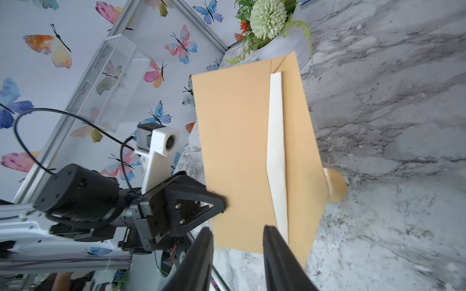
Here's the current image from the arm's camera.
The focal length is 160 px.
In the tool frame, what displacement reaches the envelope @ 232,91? 3 mm to the left, 58 mm up and 110 mm forward
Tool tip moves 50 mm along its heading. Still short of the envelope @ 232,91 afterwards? yes
